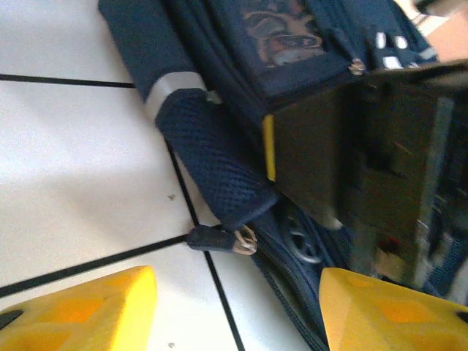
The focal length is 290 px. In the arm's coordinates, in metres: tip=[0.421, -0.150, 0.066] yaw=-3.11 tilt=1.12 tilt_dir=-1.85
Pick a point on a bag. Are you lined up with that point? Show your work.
Bag: at (213, 65)
Going straight down, the gripper lands at: (171, 306)
Offset right in the picture ~ -0.006 m (as if seen from straight overhead; perspective puts the point's pixel right of the landing spot)
Offset up in the picture ~ 0.120 m
Picture right, in the arm's axes = (cos(yaw), sin(yaw)) = (cos(-3.11), sin(-3.11)) = (-1.000, -0.032)
Picture up, in the arm's axes = (-sin(yaw), cos(yaw)) = (0.032, -1.000)
Move = offset right * picture right + offset up * picture up = -0.006 * (-1.000, -0.032) + 0.120 * (0.032, -1.000) = (0.010, -0.120) m
Goal = tip + move = (0.421, -0.150) + (0.010, -0.120) = (0.431, -0.270) m
Distance to move = sqrt(0.010**2 + (-0.120)**2) = 0.120 m
Lined up (within 0.02 m)? 0.120 >= 0.02, so no
